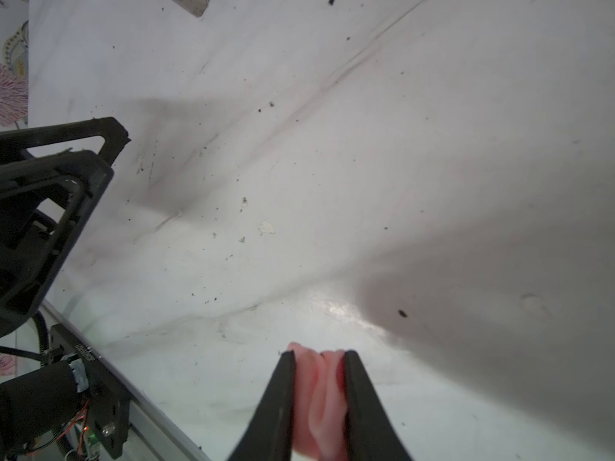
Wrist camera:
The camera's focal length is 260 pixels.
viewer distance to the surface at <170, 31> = 21.2 centimeters
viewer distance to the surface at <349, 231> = 13.7 centimeters
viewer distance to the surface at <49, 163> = 12.1 centimeters
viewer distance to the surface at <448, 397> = 11.8 centimeters
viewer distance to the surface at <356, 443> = 6.2 centimeters
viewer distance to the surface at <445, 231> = 11.3 centimeters
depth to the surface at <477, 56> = 10.1 centimeters
